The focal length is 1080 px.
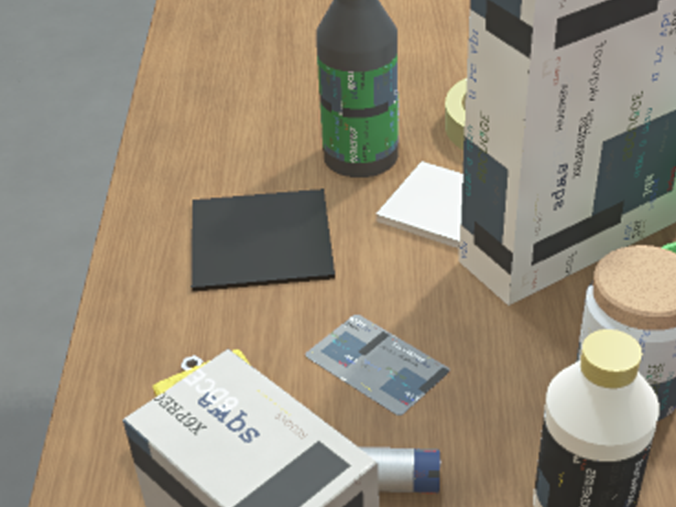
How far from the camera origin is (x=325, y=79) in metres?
0.844

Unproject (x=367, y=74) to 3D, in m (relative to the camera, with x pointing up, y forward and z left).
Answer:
(0.137, 0.827, -0.023)

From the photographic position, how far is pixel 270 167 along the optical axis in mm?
905

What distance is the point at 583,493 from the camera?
57.9 cm

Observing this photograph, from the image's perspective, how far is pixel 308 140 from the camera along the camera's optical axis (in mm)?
934

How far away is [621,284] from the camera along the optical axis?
0.631 metres

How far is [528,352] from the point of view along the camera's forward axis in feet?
2.393

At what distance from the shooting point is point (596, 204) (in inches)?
29.73

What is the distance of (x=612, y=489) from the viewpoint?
22.62 inches

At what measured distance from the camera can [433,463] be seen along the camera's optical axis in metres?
0.629

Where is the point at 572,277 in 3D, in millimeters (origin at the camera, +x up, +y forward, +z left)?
(-17, 786, -172)

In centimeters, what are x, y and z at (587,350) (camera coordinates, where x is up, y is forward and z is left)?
(-5.0, 54.7, -12.8)
